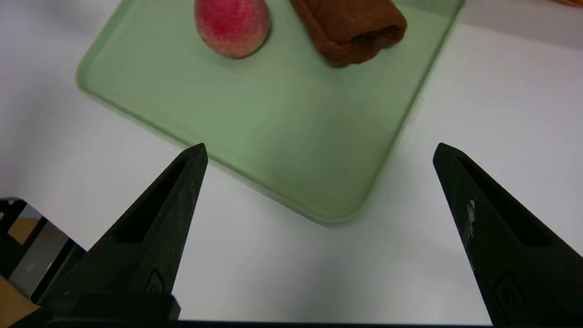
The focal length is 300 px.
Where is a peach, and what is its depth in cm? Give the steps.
Pixel: (231, 21)
Opposite edges: (196, 28), (268, 28)
Size in the image = 268 - 196 = 72 px
True size: about 6.8 cm
Depth = focal length * true size / size in the image = 300 * 6.8 / 72 = 28.3 cm
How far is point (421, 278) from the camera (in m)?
0.227
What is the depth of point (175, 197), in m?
0.087
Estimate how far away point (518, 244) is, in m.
0.071
